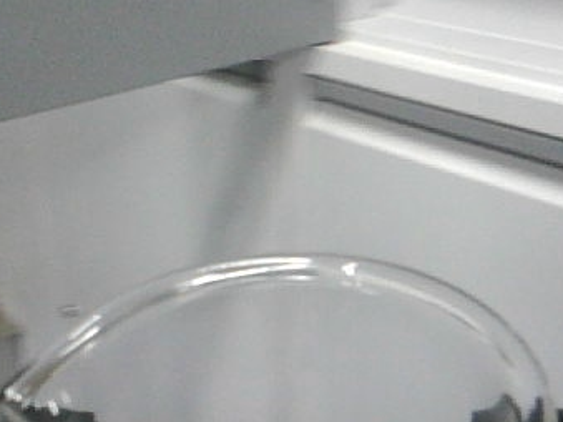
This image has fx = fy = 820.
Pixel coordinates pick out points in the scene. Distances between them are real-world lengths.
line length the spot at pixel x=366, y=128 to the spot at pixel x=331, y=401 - 21.8 inches
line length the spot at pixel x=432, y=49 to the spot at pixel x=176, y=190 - 13.8 inches
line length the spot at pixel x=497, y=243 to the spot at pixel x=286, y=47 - 8.7 inches
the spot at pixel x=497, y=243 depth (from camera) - 24.6 inches
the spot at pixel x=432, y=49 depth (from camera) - 25.5 inches
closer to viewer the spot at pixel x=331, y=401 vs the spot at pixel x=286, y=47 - The spot at pixel x=331, y=401
